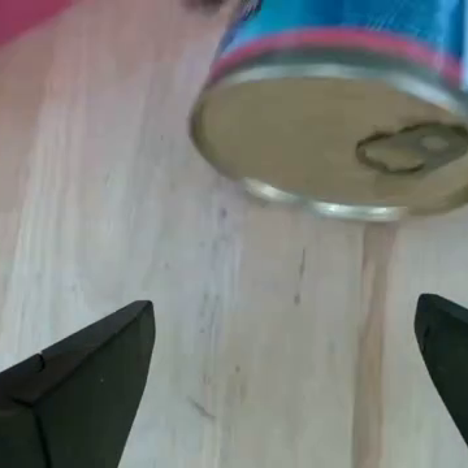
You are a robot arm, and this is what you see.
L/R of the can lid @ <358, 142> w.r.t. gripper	Right
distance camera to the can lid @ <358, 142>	0.11 m
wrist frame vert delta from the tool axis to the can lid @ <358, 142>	Up: 0.04 m
